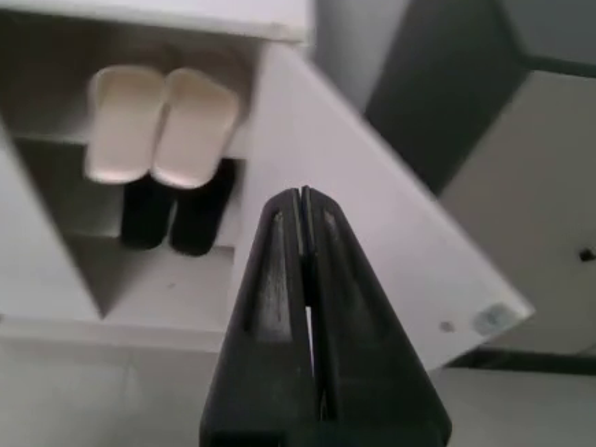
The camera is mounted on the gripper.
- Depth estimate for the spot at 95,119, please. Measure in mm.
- 556 mm.
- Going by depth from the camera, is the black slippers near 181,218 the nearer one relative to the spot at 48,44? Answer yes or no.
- No.
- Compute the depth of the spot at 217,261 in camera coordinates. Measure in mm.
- 1011 mm.
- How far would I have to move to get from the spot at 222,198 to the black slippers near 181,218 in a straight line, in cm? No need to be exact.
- 8 cm.
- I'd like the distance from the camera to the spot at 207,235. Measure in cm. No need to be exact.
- 77 cm.
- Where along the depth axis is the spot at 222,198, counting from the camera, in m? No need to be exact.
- 0.75 m.
